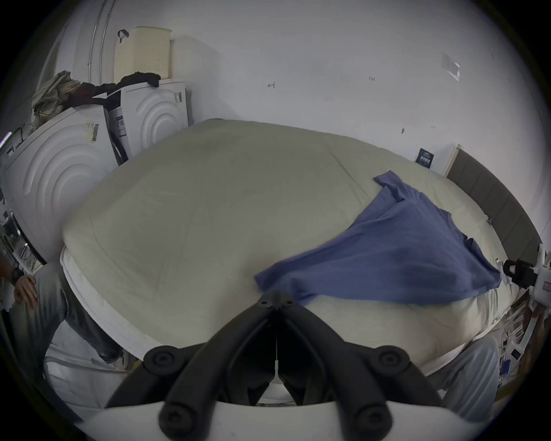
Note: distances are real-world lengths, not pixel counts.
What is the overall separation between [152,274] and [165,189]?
23.2 centimetres

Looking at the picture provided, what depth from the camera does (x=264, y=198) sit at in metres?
0.334

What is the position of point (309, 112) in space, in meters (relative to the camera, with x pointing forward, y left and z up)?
(0.931, -0.226, 0.732)

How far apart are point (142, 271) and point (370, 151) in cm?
102.2

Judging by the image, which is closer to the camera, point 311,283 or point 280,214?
point 311,283

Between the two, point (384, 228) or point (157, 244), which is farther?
point (384, 228)

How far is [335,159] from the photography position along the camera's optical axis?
1.767 ft

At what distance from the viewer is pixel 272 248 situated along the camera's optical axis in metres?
0.249

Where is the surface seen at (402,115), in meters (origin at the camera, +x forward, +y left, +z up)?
(0.764, -0.903, 0.753)

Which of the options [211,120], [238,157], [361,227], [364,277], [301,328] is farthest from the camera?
[211,120]

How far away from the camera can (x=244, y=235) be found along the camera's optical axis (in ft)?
0.862

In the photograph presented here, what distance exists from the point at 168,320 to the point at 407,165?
1.178m

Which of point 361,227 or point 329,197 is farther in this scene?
point 329,197

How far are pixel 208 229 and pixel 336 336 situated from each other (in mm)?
253

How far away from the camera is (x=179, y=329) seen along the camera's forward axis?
0.481ft

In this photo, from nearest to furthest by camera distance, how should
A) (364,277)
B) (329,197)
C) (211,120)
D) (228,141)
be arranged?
(364,277)
(329,197)
(228,141)
(211,120)

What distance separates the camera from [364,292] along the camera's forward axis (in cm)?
20.0

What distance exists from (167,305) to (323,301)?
0.208m

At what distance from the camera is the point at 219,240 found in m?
0.251

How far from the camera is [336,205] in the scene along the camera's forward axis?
1.115 feet

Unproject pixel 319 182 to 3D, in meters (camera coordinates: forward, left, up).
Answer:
(0.400, -0.113, 0.098)

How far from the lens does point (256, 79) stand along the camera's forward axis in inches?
32.35

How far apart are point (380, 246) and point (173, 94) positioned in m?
1.270
